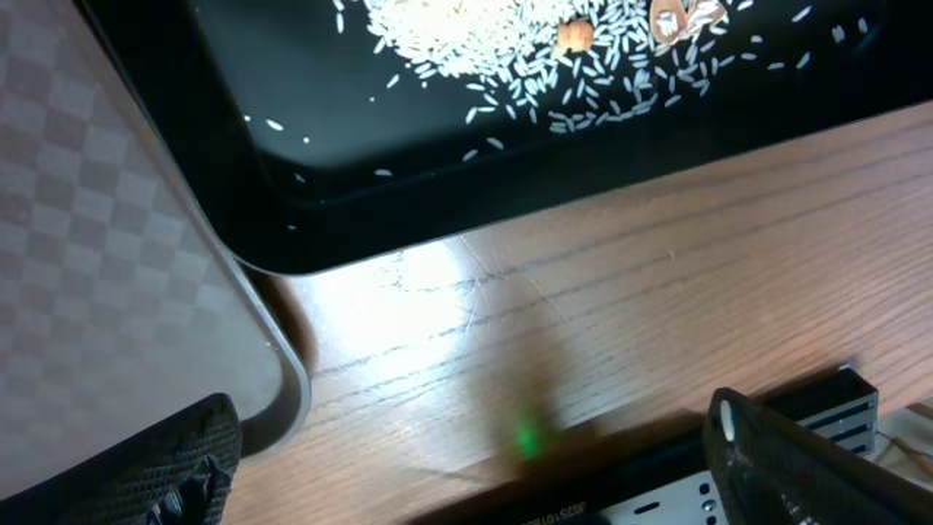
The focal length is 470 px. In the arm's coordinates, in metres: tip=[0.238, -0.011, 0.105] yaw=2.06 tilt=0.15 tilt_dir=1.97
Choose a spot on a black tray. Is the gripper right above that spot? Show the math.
Black tray: pixel (222, 60)
Where the gripper would land: (420, 223)
Error right in the image ≈ -0.066 m
Error up in the image ≈ 0.065 m
Image right, in the arm's axes = (cos(yaw), sin(yaw)) = (cos(2.06), sin(2.06)) = (-0.470, 0.883)
Image up, in the arm's axes = (-sin(yaw), cos(yaw)) = (-0.883, -0.470)
Move = error right × image right + error up × image up = -0.066 × (-0.470, 0.883) + 0.065 × (-0.883, -0.470) = (-0.026, -0.089) m
Target = tip + move = (0.238, -0.011) + (-0.026, -0.089) = (0.212, -0.100) m
Distance to move = √((-0.026)² + (-0.089)²) = 0.093 m
Lined up (within 0.02 m)? 0.093 ≥ 0.02, so no
